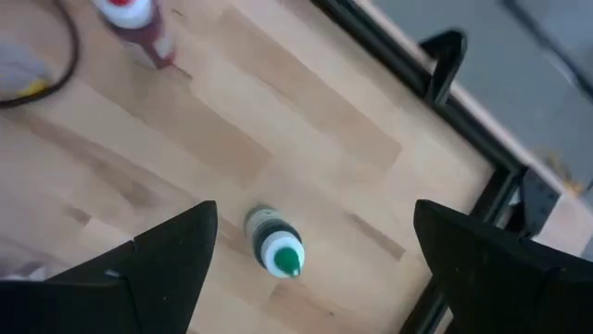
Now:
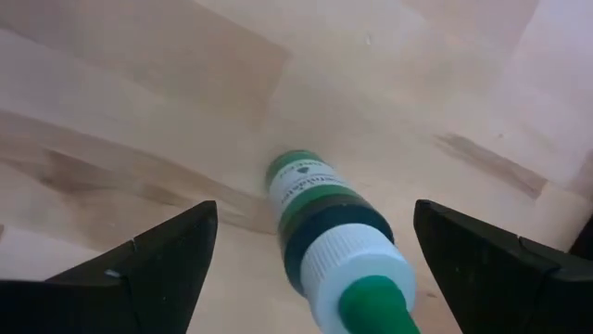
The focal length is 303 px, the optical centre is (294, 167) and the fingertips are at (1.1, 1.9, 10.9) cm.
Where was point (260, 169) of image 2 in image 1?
[243, 212]
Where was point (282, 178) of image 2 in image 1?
[257, 217]
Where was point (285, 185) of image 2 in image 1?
[256, 219]
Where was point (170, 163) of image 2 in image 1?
[195, 199]
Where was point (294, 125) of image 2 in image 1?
[267, 191]
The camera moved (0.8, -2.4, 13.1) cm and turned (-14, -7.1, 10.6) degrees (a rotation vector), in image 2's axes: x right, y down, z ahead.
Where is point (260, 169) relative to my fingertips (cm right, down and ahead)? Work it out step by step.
Same point in image 1: (243, 212)
Lens distortion: small
Without the rotation = (243, 212) rotated by (14, 7.1, -10.6) degrees = (283, 143)
Disparity in y = 143 - 169 = -26 px
Pixels from centre = 143 - 167 = -24 px
Depth = (focal length * move down - pixels from centre * move ahead) / disparity = (303 * (-2.4) - (-24) * 13.1) / (-26) = (-727.2 - (-314.4)) / (-26) = -412.8 / (-26) = 15.9 cm
Right of the camera = (x - centre x) * depth / focal length = (260 - 294) * 15.9 / 303 = -1.8 cm
Down from the camera = (y - centre y) * depth / focal length = (169 - 167) * 15.9 / 303 = 0.1 cm
Offset = (right, down, depth) - fingertips = (-1.8, 0.1, 15.9) - (1.1, 1.9, 10.9) = (-2.9, -1.8, 5.0) cm
Would the fingertips close on that exact spot? no
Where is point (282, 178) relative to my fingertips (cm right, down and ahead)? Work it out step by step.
Same point in image 1: (257, 217)
Lens distortion: small
Without the rotation = (257, 217) rotated by (14, 7.1, -10.6) degrees = (298, 145)
Disparity in y = 145 - 178 = -33 px
Pixels from centre = 145 - 167 = -22 px
Depth = (focal length * move down - pixels from centre * move ahead) / disparity = (303 * (-2.4) - (-22) * 13.1) / (-33) = (-727.2 - (-288.2)) / (-33) = -439 / (-33) = 13.3 cm
Right of the camera = (x - centre x) * depth / focal length = (282 - 294) * 13.3 / 303 = -0.5 cm
Down from the camera = (y - centre y) * depth / focal length = (178 - 167) * 13.3 / 303 = 0.5 cm
Offset = (right, down, depth) - fingertips = (-0.5, 0.5, 13.3) - (1.1, 1.9, 10.9) = (-1.6, -1.4, 2.4) cm
Would the fingertips close on that exact spot? no
